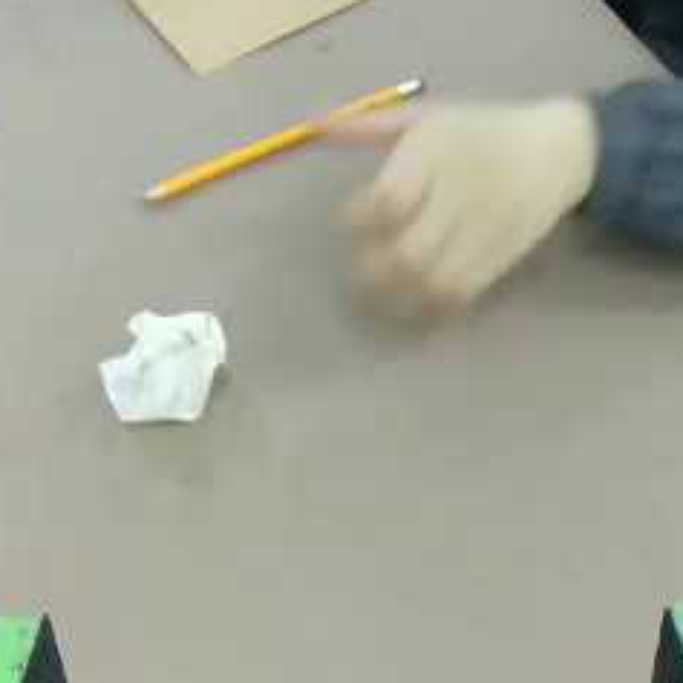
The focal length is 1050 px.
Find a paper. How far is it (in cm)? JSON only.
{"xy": [159, 381], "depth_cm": 50.4}
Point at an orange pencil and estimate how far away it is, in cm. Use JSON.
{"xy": [280, 142], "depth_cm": 58.3}
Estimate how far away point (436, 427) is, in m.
0.510
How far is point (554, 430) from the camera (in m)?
0.513
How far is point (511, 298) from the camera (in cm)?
54.9
